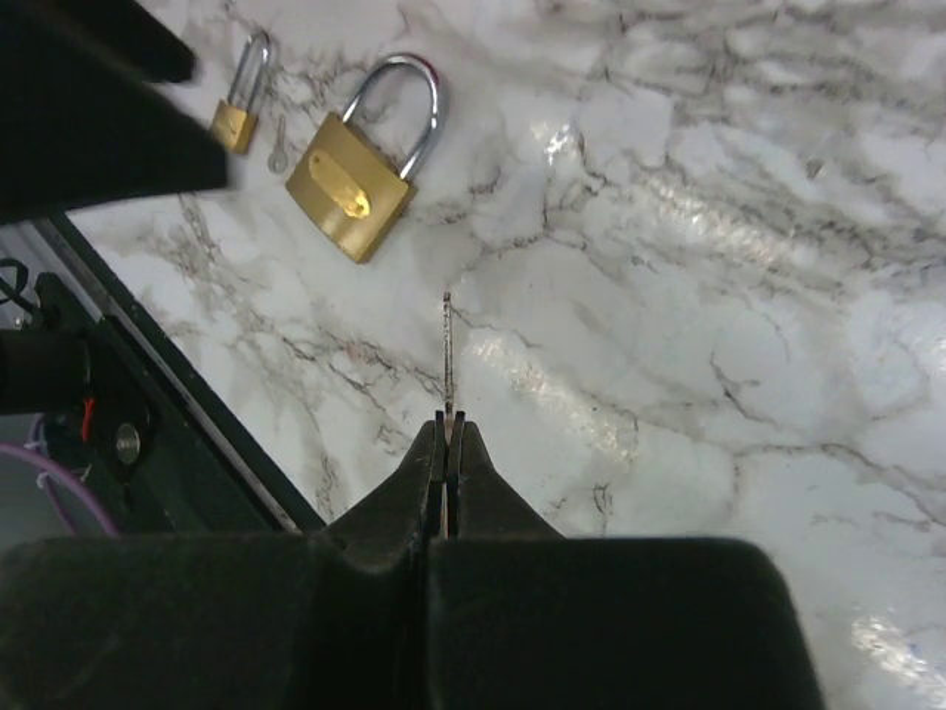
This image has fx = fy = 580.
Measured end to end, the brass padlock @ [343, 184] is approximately 3.9 inches.
